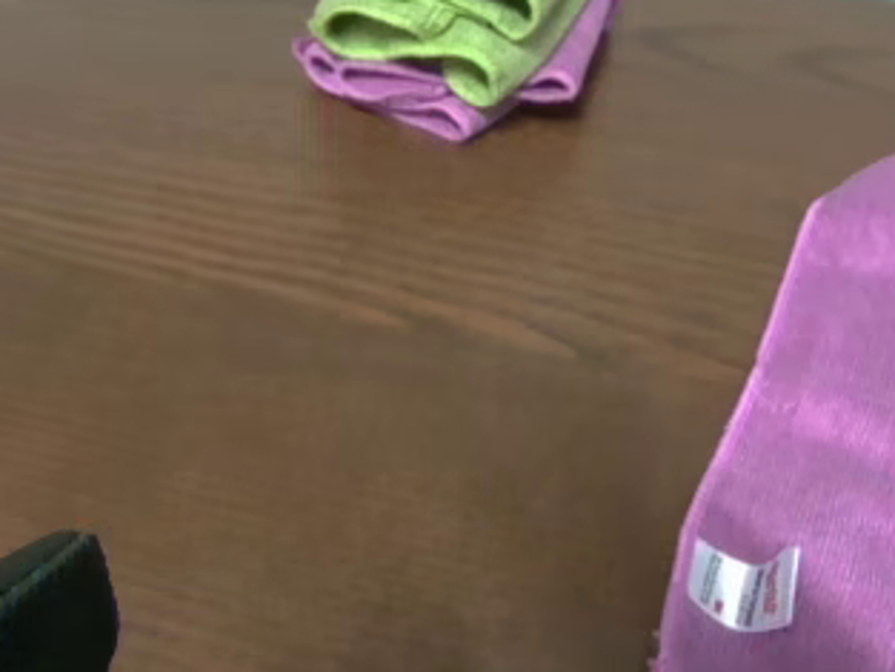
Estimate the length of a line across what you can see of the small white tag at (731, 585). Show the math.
Actual span ≈ 2.9 cm
Endpoints: (689, 582), (792, 591)
Span in pixels = √((792 - 689)² + (591 - 582)²) = 103 px
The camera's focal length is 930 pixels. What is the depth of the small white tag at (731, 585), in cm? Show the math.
Depth = focal length × actual span / span in pixels = 930 × 2.9 / 103 = 26.2 cm
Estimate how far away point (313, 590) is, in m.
0.259
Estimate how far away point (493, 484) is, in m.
0.288
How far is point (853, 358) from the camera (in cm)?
33.7
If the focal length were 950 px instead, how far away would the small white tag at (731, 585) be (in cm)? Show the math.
Depth = focal length × actual span / span in pixels = 950 × 2.9 / 103 = 26.7 cm
